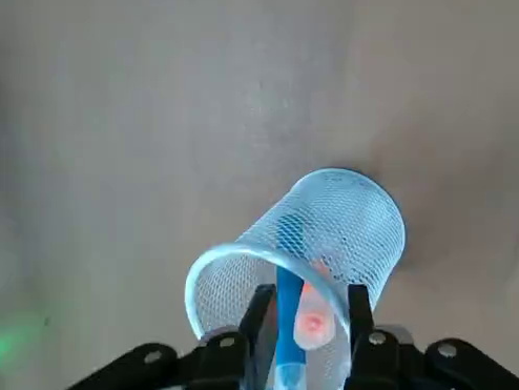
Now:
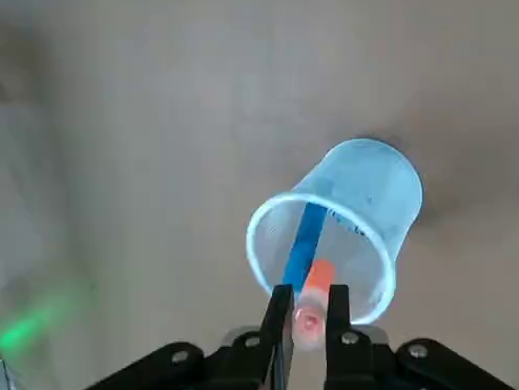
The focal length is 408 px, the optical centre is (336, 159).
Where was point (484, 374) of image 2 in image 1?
on the gripper
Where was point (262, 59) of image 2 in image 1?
[219, 75]
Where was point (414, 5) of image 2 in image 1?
[393, 13]
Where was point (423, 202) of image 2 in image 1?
[406, 243]
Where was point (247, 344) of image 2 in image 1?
on the gripper
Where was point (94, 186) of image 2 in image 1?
[43, 213]
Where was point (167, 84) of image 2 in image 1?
[117, 102]
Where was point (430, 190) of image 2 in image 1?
[414, 231]
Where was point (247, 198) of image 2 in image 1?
[207, 232]
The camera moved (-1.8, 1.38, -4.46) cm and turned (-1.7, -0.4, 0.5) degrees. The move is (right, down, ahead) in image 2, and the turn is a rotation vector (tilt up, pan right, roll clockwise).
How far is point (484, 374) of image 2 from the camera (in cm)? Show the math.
Match in image 1: it moves with the camera, so can't triangulate
Depth by eye ≈ 9.3 cm
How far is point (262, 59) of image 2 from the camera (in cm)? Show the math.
Match in image 1: (219, 75)
Lens distortion: small
With the camera's turn undone = (219, 75) rotated by (1.7, 0.4, -0.5) degrees = (221, 64)
Disparity in x = 221 - 262 = -41 px
Pixels from centre = 221 - 336 = -115 px
Depth = (focal length · move right - pixels from centre · move ahead) / disparity = (408 · (-1.8) - (-115) · (-4.46)) / (-41) = (-734.4 - 512.9) / (-41) = -1247.3 / (-41) = 30.4 cm
